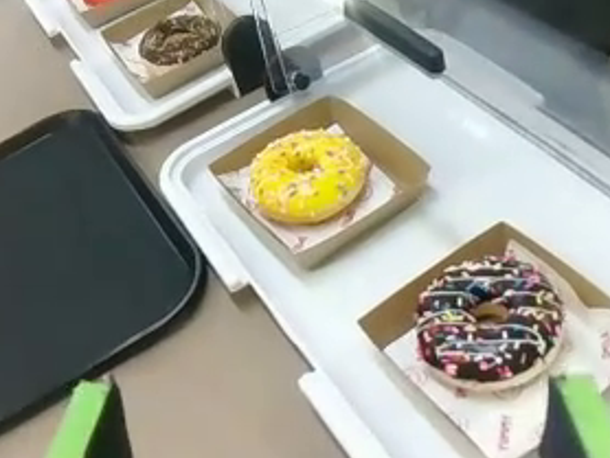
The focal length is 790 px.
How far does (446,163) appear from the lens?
62.7 cm

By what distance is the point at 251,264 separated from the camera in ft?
1.94

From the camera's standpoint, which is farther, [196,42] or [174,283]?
[196,42]

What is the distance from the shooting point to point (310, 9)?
64.2cm

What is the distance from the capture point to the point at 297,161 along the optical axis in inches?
24.27

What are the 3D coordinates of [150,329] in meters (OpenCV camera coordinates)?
(-0.111, 0.074, 0.564)

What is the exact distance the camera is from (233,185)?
63.8 centimetres

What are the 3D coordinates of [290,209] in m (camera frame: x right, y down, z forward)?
(-0.010, -0.014, 0.584)

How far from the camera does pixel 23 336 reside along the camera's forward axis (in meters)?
0.60

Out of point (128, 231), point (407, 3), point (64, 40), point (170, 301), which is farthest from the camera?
point (64, 40)

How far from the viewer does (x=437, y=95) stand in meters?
0.69

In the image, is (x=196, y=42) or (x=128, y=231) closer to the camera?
(x=128, y=231)

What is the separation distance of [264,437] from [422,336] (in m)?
0.12

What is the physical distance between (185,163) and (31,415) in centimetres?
24.9

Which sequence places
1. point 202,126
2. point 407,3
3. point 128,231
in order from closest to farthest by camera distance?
point 407,3 < point 128,231 < point 202,126

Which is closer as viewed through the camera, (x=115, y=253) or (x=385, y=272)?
(x=385, y=272)

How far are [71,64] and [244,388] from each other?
475mm

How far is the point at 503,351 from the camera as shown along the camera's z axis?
0.45 meters

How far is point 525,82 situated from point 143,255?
0.36m

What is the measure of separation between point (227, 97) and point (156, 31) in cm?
12.7

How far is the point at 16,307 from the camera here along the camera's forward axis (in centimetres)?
62.5

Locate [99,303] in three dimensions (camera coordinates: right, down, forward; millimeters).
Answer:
(-160, 60, 605)

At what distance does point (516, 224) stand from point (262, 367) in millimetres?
209
